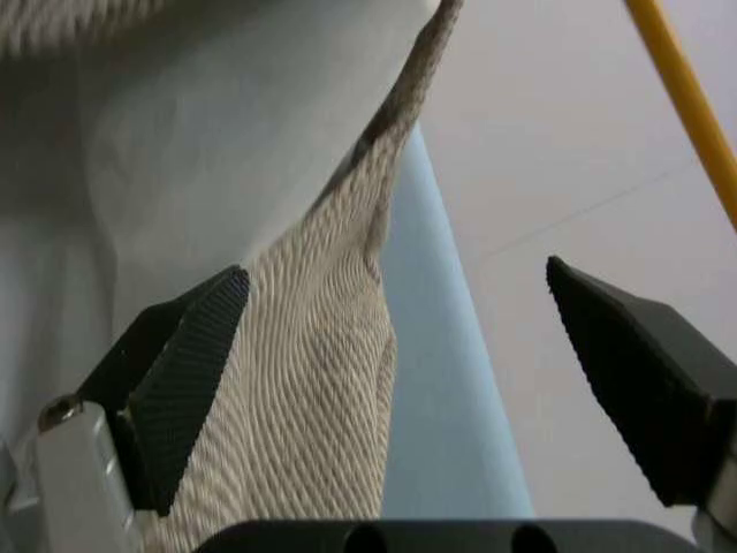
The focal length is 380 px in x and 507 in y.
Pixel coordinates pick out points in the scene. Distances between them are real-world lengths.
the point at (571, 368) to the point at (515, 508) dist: 18.4 centimetres
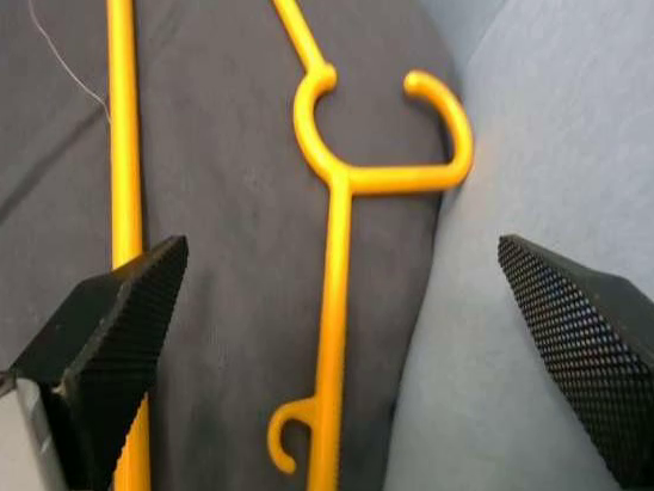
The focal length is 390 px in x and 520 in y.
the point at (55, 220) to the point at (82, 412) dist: 13.5 centimetres
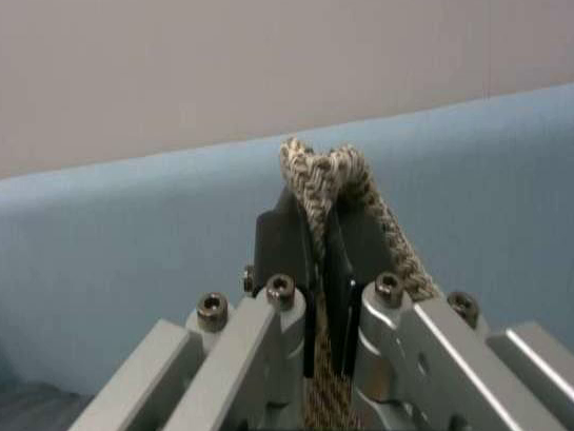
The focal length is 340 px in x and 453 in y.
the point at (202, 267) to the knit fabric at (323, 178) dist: 48.1 centimetres
